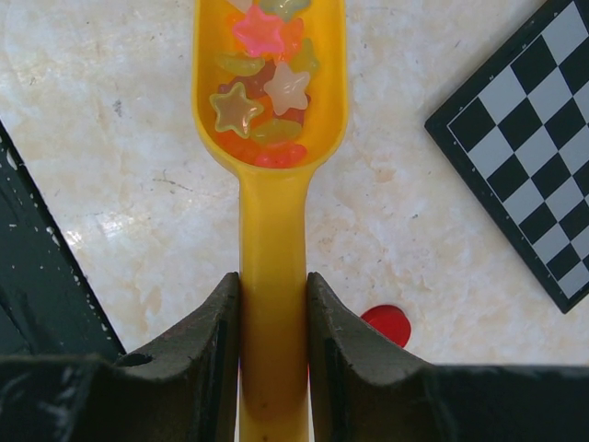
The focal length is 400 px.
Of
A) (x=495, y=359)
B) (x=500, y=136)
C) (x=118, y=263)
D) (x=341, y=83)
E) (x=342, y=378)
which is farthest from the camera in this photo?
(x=495, y=359)

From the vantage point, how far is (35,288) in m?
0.321

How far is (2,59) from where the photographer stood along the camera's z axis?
263 mm

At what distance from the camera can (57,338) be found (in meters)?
0.340

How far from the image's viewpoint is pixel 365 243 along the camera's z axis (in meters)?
0.391

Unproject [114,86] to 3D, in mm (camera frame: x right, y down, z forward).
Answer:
(-131, -98, 286)

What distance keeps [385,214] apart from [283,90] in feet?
0.814

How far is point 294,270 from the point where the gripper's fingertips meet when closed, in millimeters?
18

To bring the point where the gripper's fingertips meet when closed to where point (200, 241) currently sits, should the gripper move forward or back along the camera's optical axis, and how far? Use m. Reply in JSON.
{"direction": "forward", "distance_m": 0.198}

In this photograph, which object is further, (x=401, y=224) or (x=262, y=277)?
(x=401, y=224)

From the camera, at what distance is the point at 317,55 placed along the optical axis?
164 mm

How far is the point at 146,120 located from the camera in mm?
300

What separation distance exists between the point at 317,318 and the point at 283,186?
5.0 centimetres

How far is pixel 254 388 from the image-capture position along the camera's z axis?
125 mm

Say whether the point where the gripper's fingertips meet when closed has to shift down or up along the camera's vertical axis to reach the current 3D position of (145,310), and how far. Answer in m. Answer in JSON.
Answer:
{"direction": "down", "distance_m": 0.060}

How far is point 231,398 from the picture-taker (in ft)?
0.330

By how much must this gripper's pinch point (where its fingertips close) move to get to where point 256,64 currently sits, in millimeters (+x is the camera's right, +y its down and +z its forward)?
(-9, -84, 10)

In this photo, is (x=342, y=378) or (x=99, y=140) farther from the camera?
(x=99, y=140)

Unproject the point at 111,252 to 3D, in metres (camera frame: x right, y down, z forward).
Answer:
(-0.153, 0.027, 0.329)

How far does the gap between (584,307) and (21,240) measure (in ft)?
2.070

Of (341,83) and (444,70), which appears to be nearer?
(341,83)

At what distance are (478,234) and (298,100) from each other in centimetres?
33.3

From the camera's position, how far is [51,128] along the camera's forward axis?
28.5 cm

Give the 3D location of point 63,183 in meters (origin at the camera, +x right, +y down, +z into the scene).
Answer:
(-0.178, -0.029, 0.300)

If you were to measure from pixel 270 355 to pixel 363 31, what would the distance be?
0.279 m

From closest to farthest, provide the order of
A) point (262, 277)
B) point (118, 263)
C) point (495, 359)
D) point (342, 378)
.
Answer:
point (342, 378), point (262, 277), point (118, 263), point (495, 359)

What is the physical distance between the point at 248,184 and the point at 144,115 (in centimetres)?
20.2
